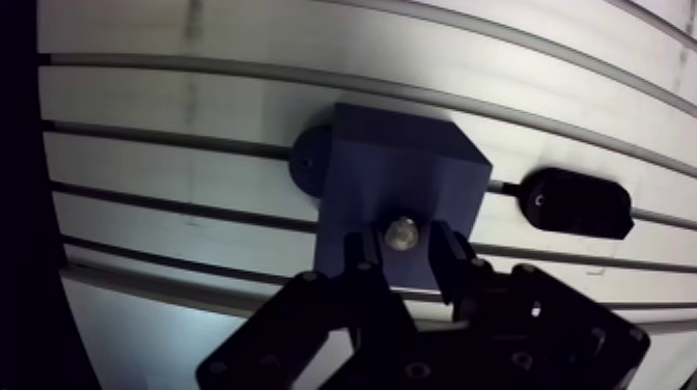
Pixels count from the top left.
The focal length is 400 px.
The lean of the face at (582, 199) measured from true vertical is 27°.
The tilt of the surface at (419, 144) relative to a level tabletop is 89°.
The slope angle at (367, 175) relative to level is 2°.
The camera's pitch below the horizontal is 64°.
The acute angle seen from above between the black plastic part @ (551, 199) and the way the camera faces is 88°.
